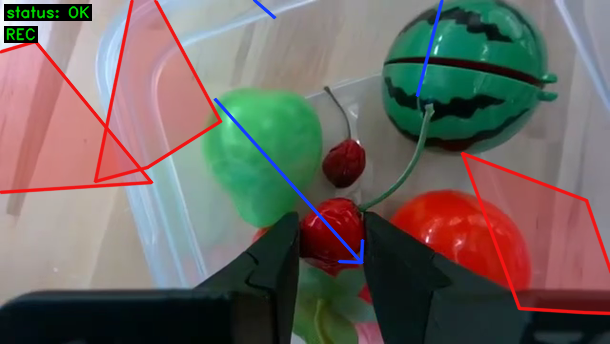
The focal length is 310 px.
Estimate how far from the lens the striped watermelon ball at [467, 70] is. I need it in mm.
About 97 mm
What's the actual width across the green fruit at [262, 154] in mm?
About 46 mm
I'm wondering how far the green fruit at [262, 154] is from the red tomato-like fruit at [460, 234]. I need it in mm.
About 75 mm
